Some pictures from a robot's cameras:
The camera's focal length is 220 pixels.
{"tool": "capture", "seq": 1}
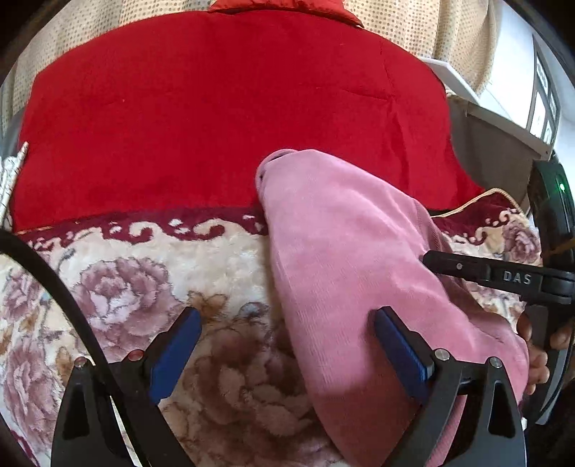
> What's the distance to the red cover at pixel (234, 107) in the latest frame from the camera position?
Maybe 33.6 cm.
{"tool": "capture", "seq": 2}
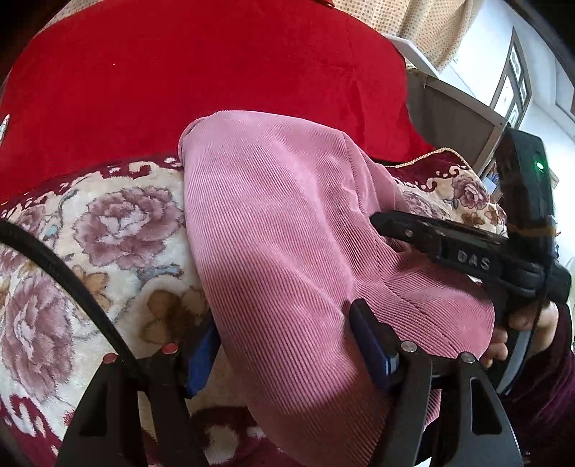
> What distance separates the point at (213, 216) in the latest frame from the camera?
About 11.9 cm from the camera.
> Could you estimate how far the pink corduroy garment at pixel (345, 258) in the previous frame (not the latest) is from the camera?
That's 14.6 cm.
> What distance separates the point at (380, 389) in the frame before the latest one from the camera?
Around 8.7 cm.
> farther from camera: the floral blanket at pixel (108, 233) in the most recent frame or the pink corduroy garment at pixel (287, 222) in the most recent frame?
The floral blanket, by depth.
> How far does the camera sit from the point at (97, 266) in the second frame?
I'd say 14.1 cm.
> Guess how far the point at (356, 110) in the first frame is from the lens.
Estimated at 38.7 cm.
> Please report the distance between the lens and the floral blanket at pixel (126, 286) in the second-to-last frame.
I'd say 18.8 cm.
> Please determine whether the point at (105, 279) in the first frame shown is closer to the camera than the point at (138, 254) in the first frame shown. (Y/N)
Y
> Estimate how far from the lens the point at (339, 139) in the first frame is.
About 38.5 cm from the camera.
